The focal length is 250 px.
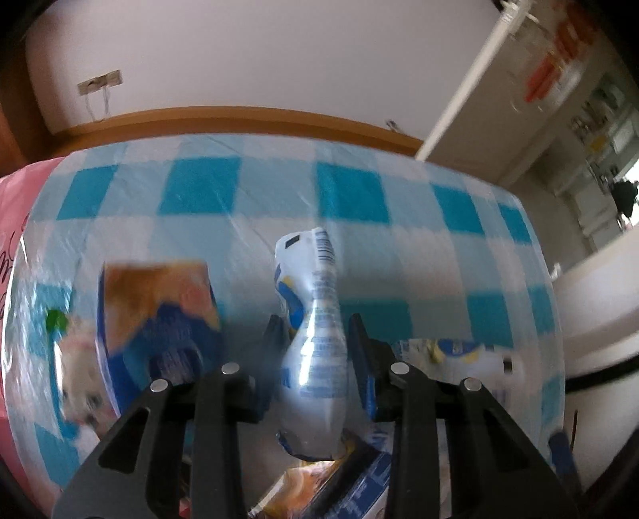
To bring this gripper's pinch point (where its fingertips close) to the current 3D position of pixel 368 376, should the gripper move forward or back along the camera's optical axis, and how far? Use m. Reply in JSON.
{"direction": "back", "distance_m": 0.056}

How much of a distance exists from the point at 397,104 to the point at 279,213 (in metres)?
1.237

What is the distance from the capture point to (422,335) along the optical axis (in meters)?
0.134

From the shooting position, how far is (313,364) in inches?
2.90

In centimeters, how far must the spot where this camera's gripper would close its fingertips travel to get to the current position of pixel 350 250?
4.9

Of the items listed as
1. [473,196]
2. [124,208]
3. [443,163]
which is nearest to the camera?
[124,208]

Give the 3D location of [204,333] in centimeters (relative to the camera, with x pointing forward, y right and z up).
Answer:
(8.8, -4.5, -2.9)

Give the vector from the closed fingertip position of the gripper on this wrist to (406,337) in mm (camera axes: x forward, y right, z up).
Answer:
(1, 53, -10)

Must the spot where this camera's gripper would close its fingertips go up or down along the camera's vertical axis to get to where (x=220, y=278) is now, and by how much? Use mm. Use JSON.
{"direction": "up", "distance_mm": 26}

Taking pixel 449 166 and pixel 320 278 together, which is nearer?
pixel 320 278

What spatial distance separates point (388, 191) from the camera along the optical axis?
17.6 centimetres

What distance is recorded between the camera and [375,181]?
0.583 feet

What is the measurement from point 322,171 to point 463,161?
3.560ft

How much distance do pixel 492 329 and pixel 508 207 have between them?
0.170 metres

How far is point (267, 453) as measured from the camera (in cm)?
9.1

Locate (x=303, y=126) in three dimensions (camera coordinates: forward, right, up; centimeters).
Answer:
(113.5, -6.5, 69.4)

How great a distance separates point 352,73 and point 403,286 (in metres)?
1.134

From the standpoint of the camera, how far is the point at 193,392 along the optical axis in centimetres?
6.4

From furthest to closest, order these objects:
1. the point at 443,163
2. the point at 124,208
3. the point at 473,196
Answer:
the point at 443,163
the point at 473,196
the point at 124,208

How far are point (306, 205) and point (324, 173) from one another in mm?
34

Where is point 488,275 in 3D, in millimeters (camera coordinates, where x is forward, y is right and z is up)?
(167, 143, -12)

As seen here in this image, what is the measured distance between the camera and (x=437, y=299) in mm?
147

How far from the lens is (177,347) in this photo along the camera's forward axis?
78 millimetres

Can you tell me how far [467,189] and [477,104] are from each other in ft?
2.457

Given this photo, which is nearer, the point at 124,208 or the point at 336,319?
the point at 336,319

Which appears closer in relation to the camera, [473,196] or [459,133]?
[473,196]

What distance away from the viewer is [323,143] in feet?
0.604
